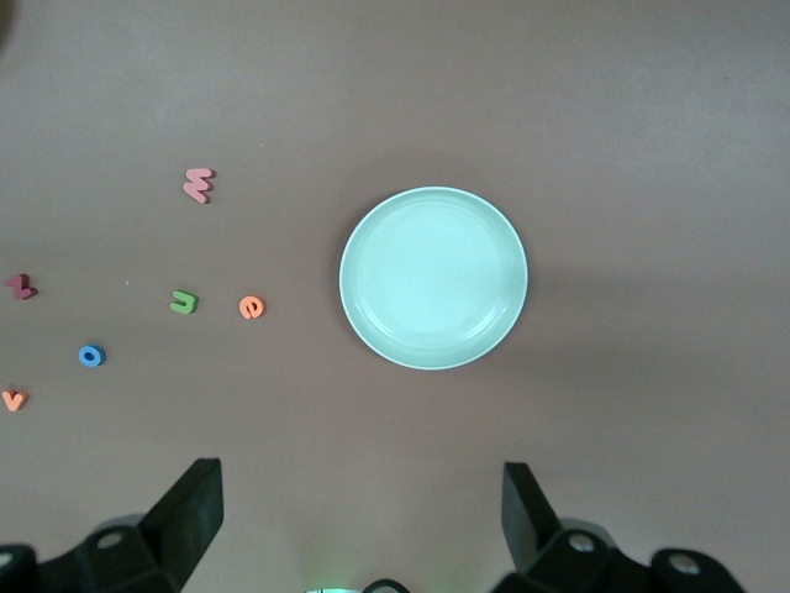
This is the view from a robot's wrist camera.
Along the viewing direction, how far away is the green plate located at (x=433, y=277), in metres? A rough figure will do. 0.52 m
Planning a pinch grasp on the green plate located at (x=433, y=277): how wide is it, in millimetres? 199 mm
